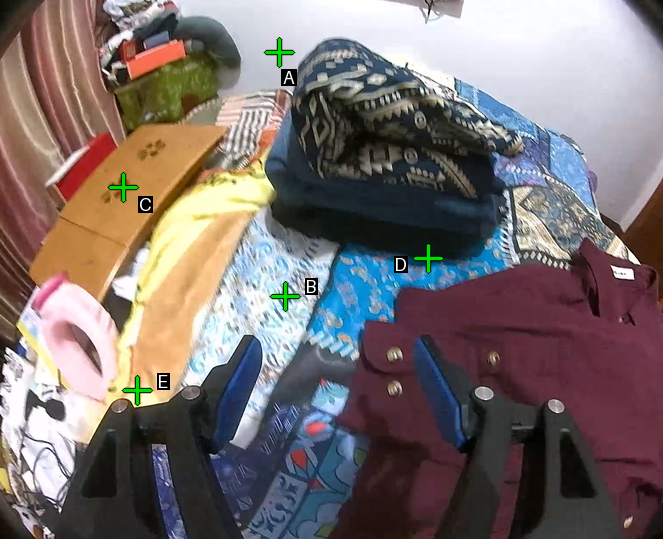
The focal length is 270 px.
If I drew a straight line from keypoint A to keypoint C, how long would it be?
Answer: 45.6 in.
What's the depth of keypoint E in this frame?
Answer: 6.9 in.
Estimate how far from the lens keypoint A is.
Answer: 40.8 in.
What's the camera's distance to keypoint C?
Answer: 16.1 in.
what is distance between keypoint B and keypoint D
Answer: 6.9 in.
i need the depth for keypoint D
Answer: 12.2 in.
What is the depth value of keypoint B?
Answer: 10.6 in.
